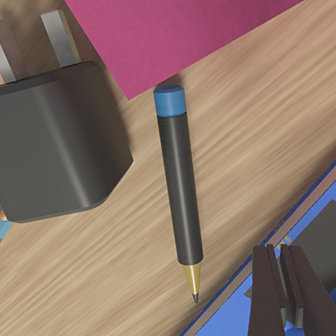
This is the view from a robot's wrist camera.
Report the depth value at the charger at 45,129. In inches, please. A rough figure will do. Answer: Close to 5 inches.
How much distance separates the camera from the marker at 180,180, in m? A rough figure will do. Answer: I'd say 0.15 metres.
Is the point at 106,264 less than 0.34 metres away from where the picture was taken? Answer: yes
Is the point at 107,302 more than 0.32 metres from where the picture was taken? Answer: no
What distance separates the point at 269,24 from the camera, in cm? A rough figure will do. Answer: 13 centimetres, roughly.
